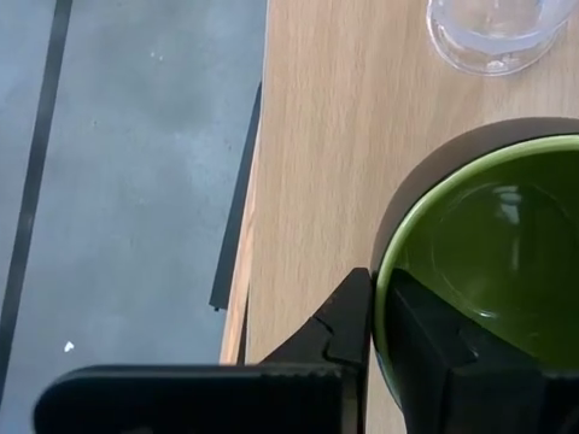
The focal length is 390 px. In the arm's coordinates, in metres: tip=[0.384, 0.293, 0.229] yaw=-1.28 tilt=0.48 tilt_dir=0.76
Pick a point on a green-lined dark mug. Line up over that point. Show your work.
Green-lined dark mug: pixel (537, 233)
Where the gripper would land: (412, 271)
Offset right in the image ≈ 0.052 m
Offset up in the image ≈ 0.018 m
Image right, in the arm's axes = (cos(yaw), sin(yaw)) = (cos(-1.28), sin(-1.28)) = (0.287, -0.958)
Image up, in the arm's axes = (-sin(yaw), cos(yaw)) = (0.958, 0.287)
Move = offset right × image right + offset up × image up = 0.052 × (0.287, -0.958) + 0.018 × (0.958, 0.287) = (0.032, -0.045) m
Goal = tip + move = (0.384, 0.293) + (0.032, -0.045) = (0.416, 0.248) m
Length of the move = √(0.032² + (-0.045)²) = 0.055 m
Lined up already (within 0.02 m)? 0.055 ≥ 0.02, so no
